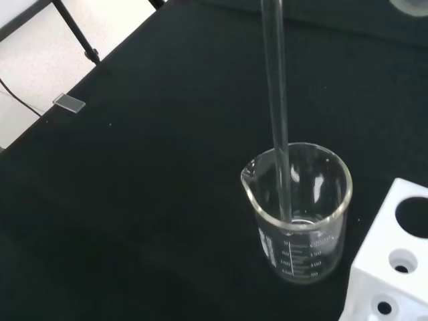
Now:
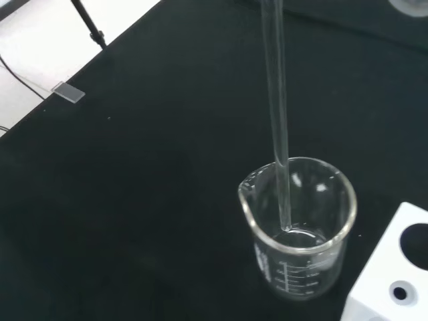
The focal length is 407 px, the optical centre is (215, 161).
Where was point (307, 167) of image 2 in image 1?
[305, 153]
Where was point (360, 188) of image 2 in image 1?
[357, 175]
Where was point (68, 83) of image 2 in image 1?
[69, 94]
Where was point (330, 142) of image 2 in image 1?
[324, 134]
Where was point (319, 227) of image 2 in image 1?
[319, 213]
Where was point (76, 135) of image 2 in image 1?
[79, 143]
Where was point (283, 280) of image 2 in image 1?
[288, 262]
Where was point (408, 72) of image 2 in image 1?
[396, 65]
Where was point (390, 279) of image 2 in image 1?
[389, 247]
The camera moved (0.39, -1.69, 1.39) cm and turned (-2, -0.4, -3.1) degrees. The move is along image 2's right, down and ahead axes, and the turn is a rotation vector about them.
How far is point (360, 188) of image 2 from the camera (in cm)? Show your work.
Match in image 1: (357, 175)
Lens distortion: small
With the camera's turn undone = (357, 175) rotated by (2, 0.4, 3.1) degrees = (359, 169)
Parallax in y = 169 - 188 = -19 px
Pixels from centre = 169 - 161 = 8 px
Depth = (focal length * move down - pixels from centre * move ahead) / parallax = (407 * (-1.69) - 8 * 1.39) / (-19) = (-687.83 - 11.12) / (-19) = -698.95 / (-19) = 36.8 cm
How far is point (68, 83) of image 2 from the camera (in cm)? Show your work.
Match in image 1: (69, 94)
Lens distortion: small
With the camera's turn undone = (69, 94) rotated by (2, 0.4, 3.1) degrees = (75, 72)
Parallax in y = 72 - 83 = -11 px
Pixels from centre = 72 - 161 = -89 px
Depth = (focal length * move down - pixels from centre * move ahead) / parallax = (407 * (-1.69) - (-89) * 1.39) / (-11) = (-687.83 - (-123.71)) / (-11) = -564.12 / (-11) = 51.3 cm
